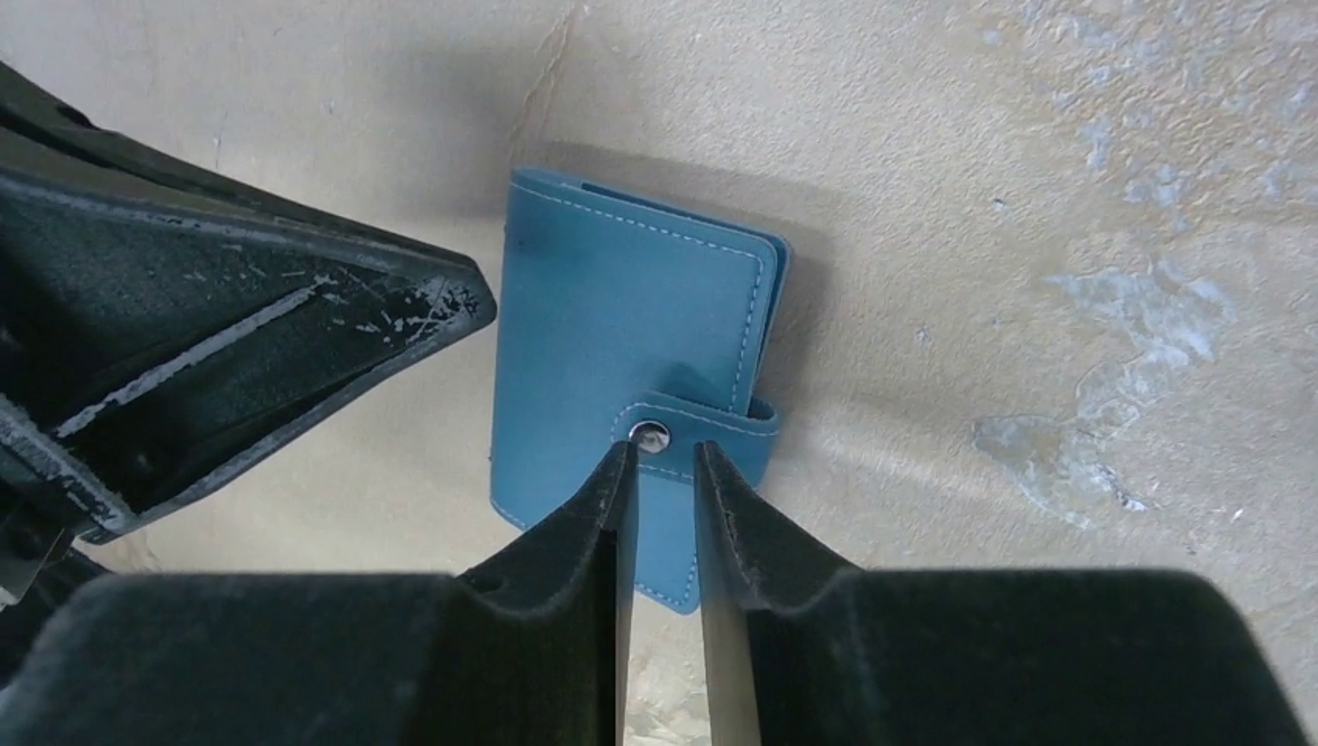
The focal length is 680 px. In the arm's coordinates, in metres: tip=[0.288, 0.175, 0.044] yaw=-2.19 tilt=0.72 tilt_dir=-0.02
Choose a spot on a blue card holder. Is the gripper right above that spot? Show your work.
Blue card holder: pixel (642, 283)
Going straight down, the gripper lands at: (674, 445)
Gap right in the image ≈ -0.008 m
Gap up in the image ≈ 0.036 m
Image right, in the arm's axes = (cos(yaw), sin(yaw)) = (cos(-2.19), sin(-2.19)) = (-0.580, -0.814)
Image up, in the arm's axes = (-sin(yaw), cos(yaw)) = (0.814, -0.580)
Move = gap right × image right + gap up × image up = -0.008 × (-0.580, -0.814) + 0.036 × (0.814, -0.580) = (0.034, -0.014) m
Target = tip + move = (0.288, 0.175) + (0.034, -0.014) = (0.322, 0.161) m
Distance to move = √(0.034² + (-0.014)²) = 0.037 m
Lined up (within 0.02 m)? 0.037 ≥ 0.02, so no
